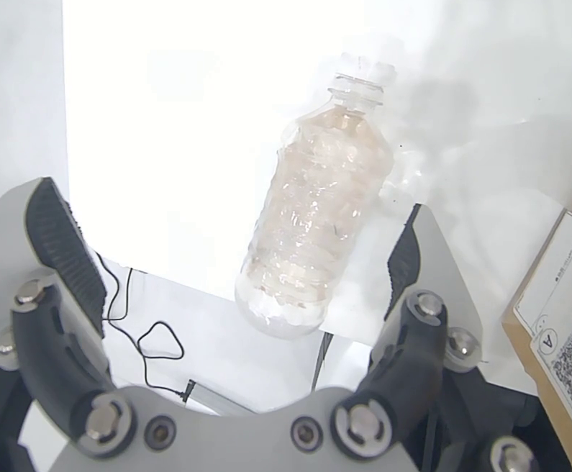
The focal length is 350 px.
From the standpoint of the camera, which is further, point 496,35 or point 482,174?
point 482,174

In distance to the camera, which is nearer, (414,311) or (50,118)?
(414,311)

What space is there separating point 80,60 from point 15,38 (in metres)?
0.99

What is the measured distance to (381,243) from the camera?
0.871 ft

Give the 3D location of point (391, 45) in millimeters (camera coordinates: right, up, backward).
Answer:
(66, 116, -206)

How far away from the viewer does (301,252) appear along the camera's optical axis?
0.908 ft

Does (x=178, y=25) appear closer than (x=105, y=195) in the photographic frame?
Yes

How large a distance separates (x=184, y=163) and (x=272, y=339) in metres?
0.93

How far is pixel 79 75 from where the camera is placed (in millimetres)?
246

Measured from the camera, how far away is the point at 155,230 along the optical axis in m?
0.30

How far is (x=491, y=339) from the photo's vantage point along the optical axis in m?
0.28

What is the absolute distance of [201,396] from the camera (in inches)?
48.94

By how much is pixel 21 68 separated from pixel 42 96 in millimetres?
105

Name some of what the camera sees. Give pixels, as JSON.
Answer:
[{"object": "clear plastic bottle", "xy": [319, 224]}]

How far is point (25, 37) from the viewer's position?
83.7cm

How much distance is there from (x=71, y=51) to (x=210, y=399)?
4.069 ft

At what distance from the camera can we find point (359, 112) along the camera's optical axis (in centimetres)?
22.8

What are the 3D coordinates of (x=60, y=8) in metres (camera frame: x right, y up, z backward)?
(-0.615, 0.623, -0.786)
